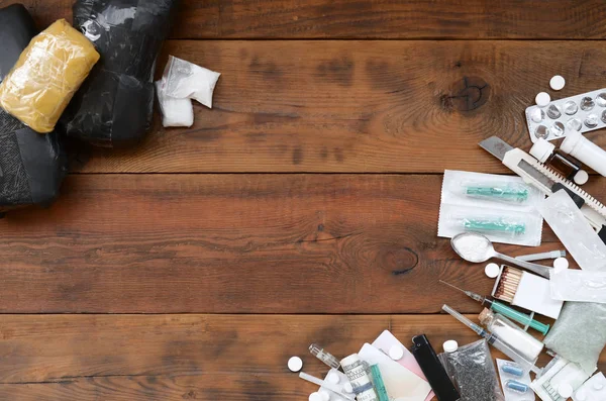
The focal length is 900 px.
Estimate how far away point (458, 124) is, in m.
0.93
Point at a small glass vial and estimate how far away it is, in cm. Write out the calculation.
Location: (511, 334)
Edges: (480, 313), (538, 354)
Apparent size = sqrt((538 - 480)^2 + (354 - 313)^2) = 71 px
Physical size ≈ 7.2 cm
Depth = focal length * physical size / apparent size = 900 * 7.2 / 71 = 91.3 cm
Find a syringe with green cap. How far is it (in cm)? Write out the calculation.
Location: (505, 310)
Edges: (439, 281), (548, 330)
Apparent size = sqrt((548 - 439)^2 + (330 - 281)^2) = 120 px
Physical size ≈ 12.2 cm
Depth = focal length * physical size / apparent size = 900 * 12.2 / 120 = 91.5 cm
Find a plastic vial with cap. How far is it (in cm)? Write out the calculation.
Location: (556, 158)
Edges: (534, 144), (578, 172)
Apparent size = sqrt((578 - 534)^2 + (172 - 144)^2) = 52 px
Physical size ≈ 5.2 cm
Depth = focal length * physical size / apparent size = 900 * 5.2 / 52 = 90.0 cm
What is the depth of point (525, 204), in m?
0.92
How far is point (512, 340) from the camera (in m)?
0.91
